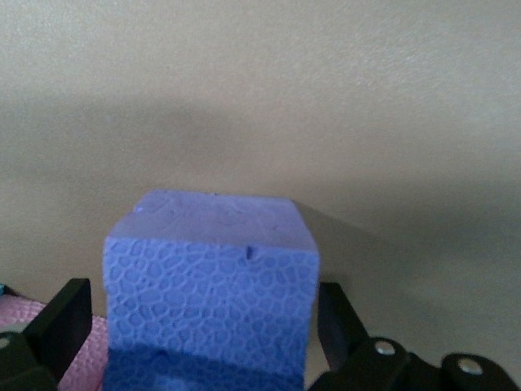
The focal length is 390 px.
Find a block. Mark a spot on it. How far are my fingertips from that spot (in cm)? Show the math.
Where the fingertips would meet: at (205, 301), depth: about 16.4 cm
Block: at (210, 273), depth: about 10.7 cm
Forward = object depth - fingertip depth = 10.7 - 16.4 = -5.7 cm
Right of the fingertips: about 0.5 cm
Down from the fingertips: about -2.9 cm
Total distance = sqrt(forward^2 + right^2 + down^2) = sqrt((-5.7)^2 + 0.5^2 + (-2.9)^2) = 6.4 cm
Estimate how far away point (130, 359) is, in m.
0.112
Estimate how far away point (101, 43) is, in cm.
15.5
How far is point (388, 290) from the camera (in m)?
0.163
